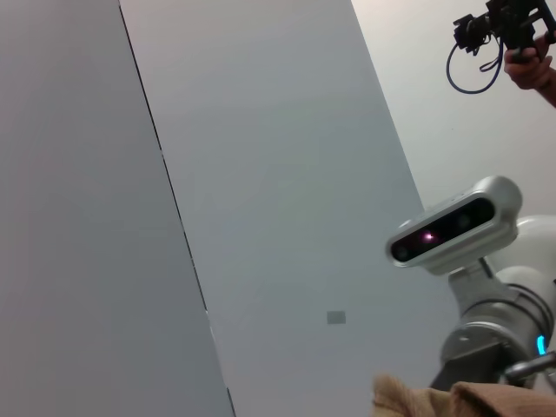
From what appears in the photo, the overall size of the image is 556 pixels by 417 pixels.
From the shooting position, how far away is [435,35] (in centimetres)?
164.2

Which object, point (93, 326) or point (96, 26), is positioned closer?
point (93, 326)

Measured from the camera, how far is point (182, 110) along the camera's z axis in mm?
928

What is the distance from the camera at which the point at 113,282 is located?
759 mm

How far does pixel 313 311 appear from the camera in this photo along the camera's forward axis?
894 mm

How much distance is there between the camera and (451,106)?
1625 millimetres

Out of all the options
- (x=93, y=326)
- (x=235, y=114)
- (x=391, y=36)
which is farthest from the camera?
(x=391, y=36)

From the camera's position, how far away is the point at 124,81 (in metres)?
0.902

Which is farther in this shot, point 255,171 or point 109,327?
point 255,171

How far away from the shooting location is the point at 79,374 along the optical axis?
0.679 m

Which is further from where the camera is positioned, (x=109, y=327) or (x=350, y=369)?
(x=350, y=369)

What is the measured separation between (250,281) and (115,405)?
0.938 feet

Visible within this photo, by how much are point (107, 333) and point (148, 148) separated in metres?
0.318

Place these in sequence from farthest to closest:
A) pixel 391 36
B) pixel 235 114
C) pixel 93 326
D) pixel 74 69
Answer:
pixel 391 36 → pixel 235 114 → pixel 74 69 → pixel 93 326

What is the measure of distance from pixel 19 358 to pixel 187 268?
295 millimetres

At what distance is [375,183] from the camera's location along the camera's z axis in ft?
3.145

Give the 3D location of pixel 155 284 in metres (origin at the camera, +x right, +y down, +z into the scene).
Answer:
(-0.178, 0.113, 0.812)

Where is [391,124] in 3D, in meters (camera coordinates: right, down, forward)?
(0.222, -0.161, 0.990)

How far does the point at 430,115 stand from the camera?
1.693 metres

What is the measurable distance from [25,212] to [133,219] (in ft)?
0.536

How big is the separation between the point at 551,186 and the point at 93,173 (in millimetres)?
1180

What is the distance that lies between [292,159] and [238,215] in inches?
5.57

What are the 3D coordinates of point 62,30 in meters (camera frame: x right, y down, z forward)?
(-0.332, -0.285, 0.844)
